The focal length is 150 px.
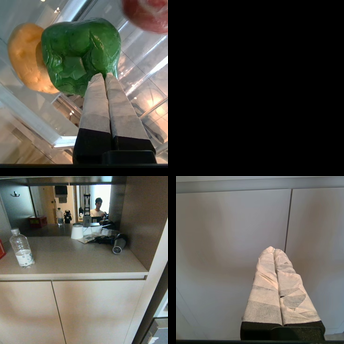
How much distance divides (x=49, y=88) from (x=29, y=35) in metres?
0.069

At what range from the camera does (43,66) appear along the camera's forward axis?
0.609 ft

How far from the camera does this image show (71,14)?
24.5 centimetres

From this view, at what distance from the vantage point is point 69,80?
16.4 cm

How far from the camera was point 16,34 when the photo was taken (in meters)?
0.181

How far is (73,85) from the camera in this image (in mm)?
165

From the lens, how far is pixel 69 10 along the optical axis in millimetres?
243

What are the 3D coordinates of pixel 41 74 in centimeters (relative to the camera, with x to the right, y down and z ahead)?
(-5.3, -1.2, 18.9)

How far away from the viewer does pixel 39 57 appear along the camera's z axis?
18.2 cm

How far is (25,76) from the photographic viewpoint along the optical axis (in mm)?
193

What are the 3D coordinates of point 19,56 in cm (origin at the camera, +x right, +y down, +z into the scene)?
(-7.7, -3.2, 18.3)

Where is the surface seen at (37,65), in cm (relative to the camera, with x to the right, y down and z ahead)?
(-5.6, -2.3, 18.5)

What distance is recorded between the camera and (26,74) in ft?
0.627
